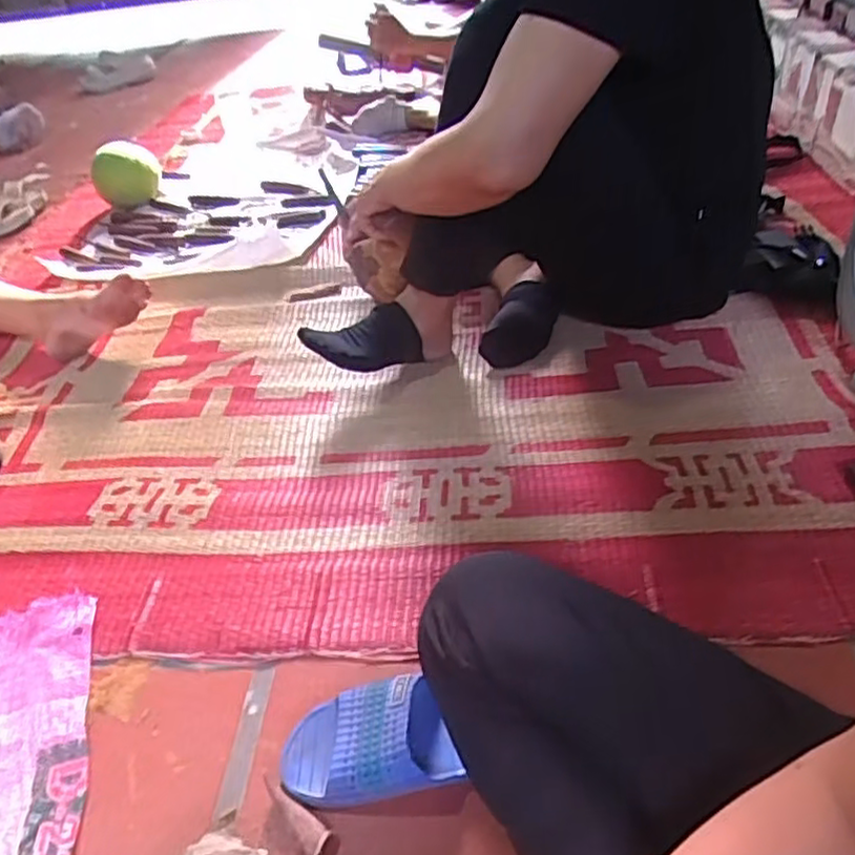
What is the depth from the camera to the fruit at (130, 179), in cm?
150.1
